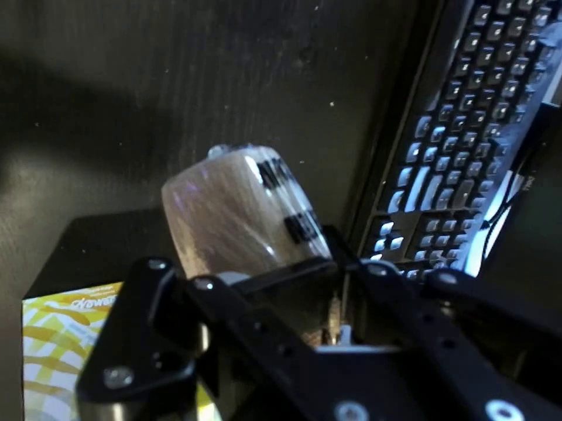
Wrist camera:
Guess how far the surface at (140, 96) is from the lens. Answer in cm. Around 27 centimetres
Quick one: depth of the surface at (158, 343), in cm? Around 9 centimetres
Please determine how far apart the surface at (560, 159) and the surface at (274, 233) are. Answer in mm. Around 270 millimetres
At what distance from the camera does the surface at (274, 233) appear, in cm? Around 15 centimetres
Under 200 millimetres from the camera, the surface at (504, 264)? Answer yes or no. No
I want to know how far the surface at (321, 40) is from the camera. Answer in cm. Around 30 centimetres
